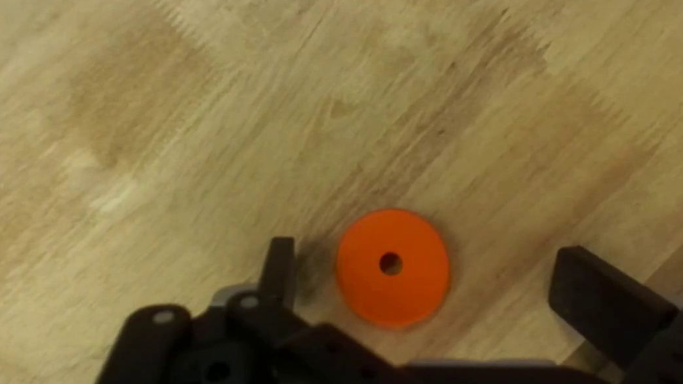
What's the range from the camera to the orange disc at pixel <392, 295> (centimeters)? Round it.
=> 15 cm
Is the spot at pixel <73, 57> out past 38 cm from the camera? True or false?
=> false
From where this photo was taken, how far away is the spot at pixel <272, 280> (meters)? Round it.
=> 0.13 m
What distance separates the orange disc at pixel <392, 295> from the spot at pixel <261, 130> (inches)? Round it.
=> 3 in
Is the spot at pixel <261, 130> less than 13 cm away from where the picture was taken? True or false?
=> false
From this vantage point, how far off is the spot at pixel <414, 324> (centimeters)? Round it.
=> 16 cm
